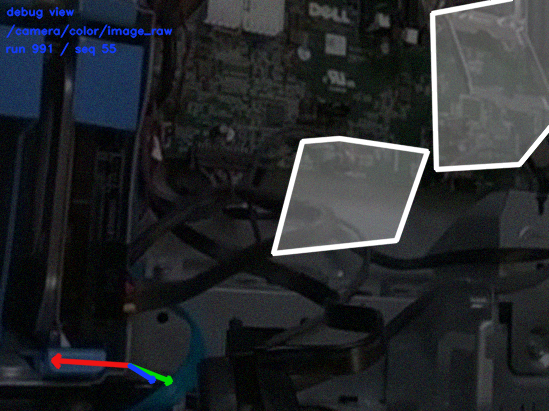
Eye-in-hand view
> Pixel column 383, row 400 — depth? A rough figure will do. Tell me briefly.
31 centimetres.
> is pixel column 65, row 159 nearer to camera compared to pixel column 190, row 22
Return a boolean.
true
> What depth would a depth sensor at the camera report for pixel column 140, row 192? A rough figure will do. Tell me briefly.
Looks like 35 centimetres.
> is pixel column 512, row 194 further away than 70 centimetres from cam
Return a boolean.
false
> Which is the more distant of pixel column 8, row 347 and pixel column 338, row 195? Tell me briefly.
Probably pixel column 338, row 195.
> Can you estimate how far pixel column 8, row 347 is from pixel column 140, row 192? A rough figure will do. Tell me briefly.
About 15 centimetres apart.
